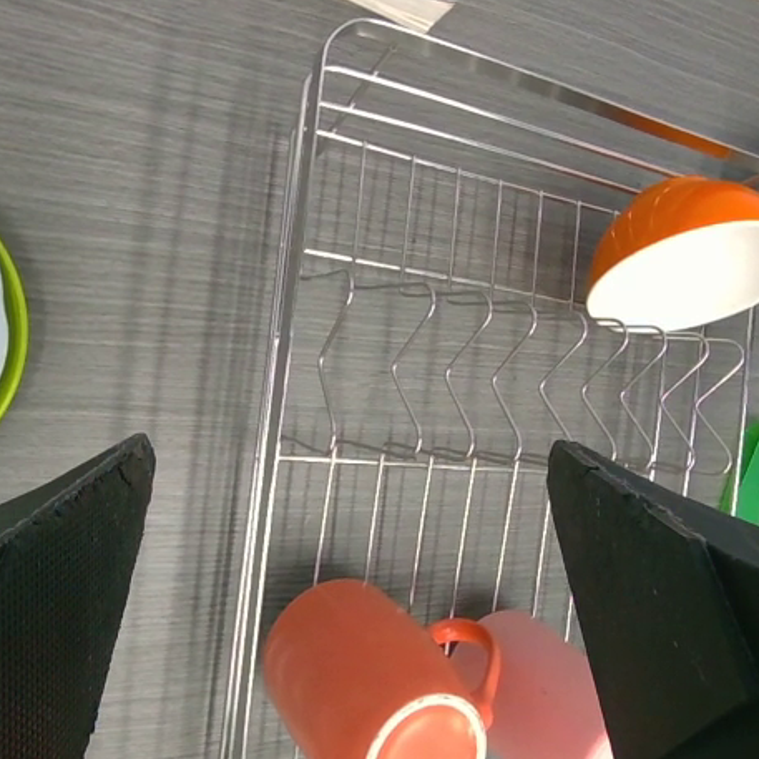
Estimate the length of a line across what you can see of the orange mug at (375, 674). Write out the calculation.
Real size ≈ 11.6 cm
Endpoints: (264, 674), (499, 674)
Apparent size = 499 - 264 = 235 px
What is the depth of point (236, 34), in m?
0.343
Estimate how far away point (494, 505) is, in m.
0.423
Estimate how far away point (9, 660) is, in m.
0.087
